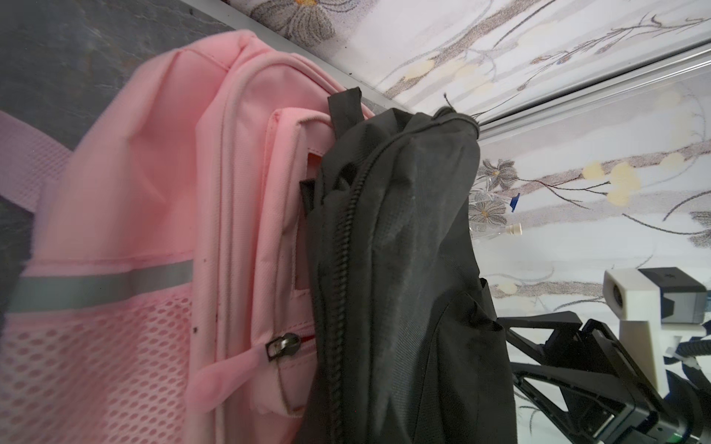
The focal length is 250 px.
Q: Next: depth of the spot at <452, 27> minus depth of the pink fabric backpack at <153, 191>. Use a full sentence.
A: The camera's distance to the spot at <452, 27> is greater than its distance to the pink fabric backpack at <153, 191> by 21.3 cm.
